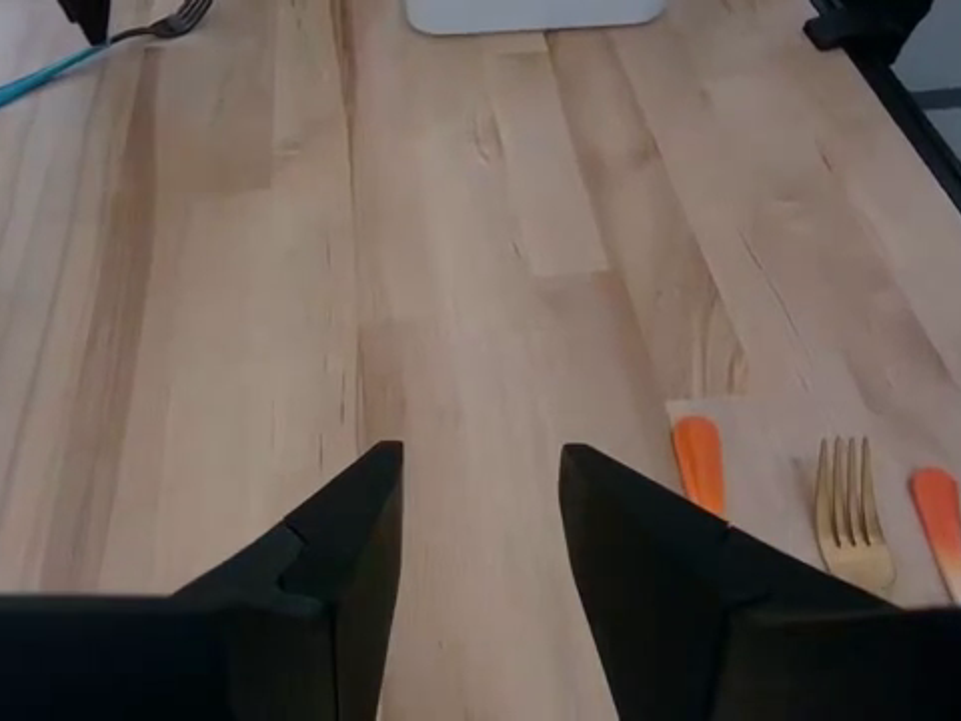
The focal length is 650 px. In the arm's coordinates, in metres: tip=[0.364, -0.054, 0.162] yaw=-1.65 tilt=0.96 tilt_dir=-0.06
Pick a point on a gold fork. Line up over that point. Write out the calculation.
Gold fork: pixel (845, 519)
Where the gripper would land: (479, 669)
Error right in the image ≈ 0.157 m
Error up in the image ≈ 0.056 m
Image right, in the arm's axes = (cos(yaw), sin(yaw)) = (cos(-1.65), sin(-1.65)) = (-0.079, -0.997)
Image up, in the arm's axes = (-sin(yaw), cos(yaw)) = (0.997, -0.079)
Move = error right × image right + error up × image up = 0.157 × (-0.079, -0.997) + 0.056 × (0.997, -0.079) = (0.043, -0.161) m
Goal = tip + move = (0.364, -0.054) + (0.043, -0.161) = (0.407, -0.215) m
Length of the move = √(0.043² + (-0.161)²) = 0.167 m
Lined up before moving (within 0.02 m)? 0.167 ≥ 0.02, so no
